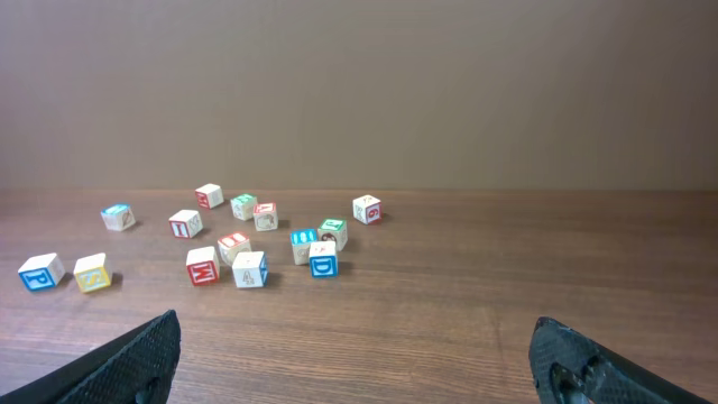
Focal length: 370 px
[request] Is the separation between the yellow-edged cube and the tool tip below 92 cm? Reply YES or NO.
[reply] YES.
